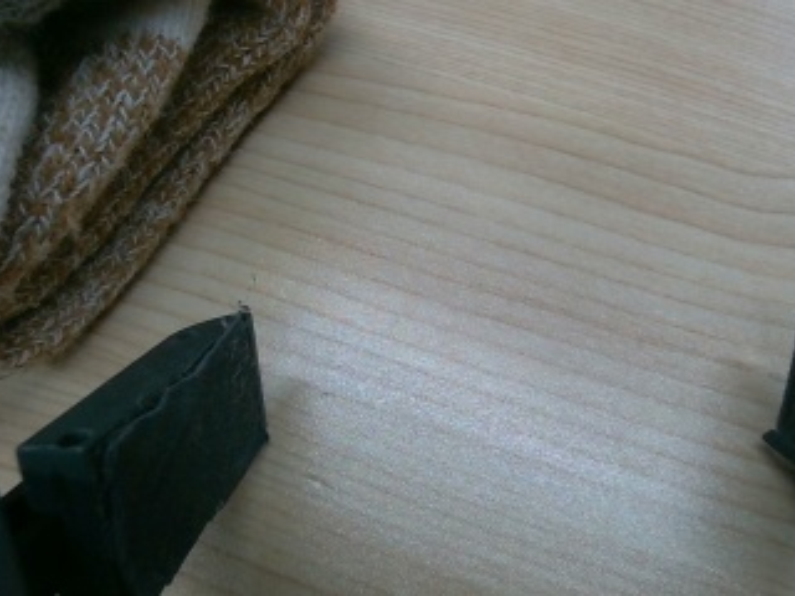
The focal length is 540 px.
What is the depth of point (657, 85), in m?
0.135
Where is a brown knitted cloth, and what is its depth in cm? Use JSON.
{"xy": [120, 157], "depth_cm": 8.9}
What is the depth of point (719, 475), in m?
0.094
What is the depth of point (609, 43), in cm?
14.1
